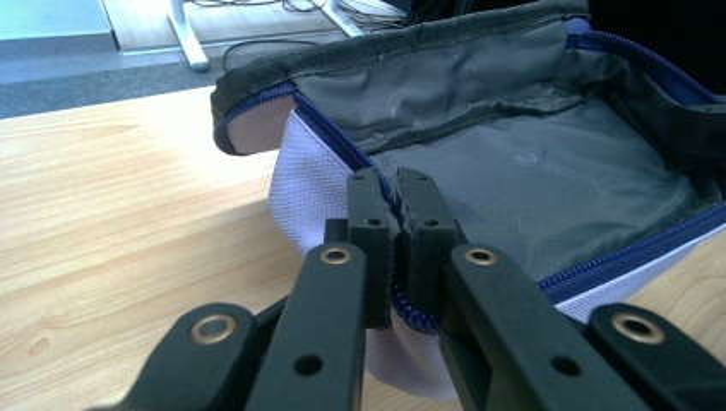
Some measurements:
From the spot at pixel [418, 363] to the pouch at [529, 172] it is 12.1cm.
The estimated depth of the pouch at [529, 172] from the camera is 18.0cm.
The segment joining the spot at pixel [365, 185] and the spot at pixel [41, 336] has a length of 20.8cm.
